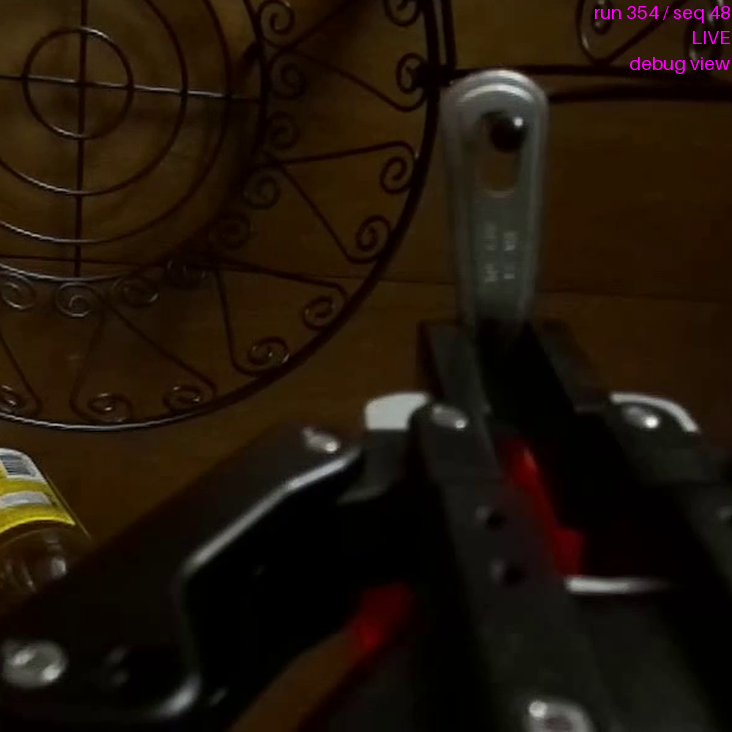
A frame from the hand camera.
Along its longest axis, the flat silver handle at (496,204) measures 4.4 centimetres.
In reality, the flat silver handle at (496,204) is 1.6 centimetres wide.
